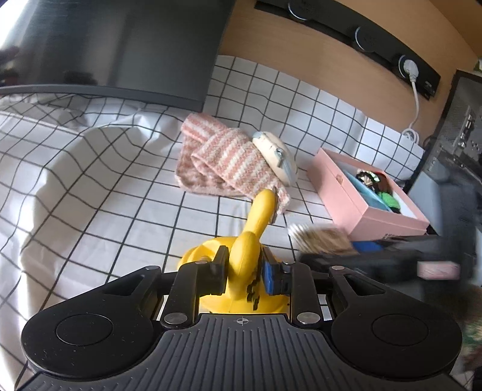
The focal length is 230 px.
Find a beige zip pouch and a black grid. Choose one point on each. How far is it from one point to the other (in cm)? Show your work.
Beige zip pouch: pixel (275, 156), depth ≈ 31.2 cm
Black grid: pixel (105, 180), depth ≈ 25.7 cm
Difference in the image plane ≈ 22.8 cm
Depth difference = 31.2 - 25.7 = 5.5 cm
Total distance = √(difference in the image plane² + depth difference²) = √(22.8² + 5.5²) = 23.5 cm
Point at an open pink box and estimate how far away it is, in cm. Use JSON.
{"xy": [370, 192], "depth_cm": 37.1}
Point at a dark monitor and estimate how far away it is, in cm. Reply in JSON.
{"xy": [120, 45], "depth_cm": 24.5}
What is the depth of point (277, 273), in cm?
10.4
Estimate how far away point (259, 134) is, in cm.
32.9
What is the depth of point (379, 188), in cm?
39.4
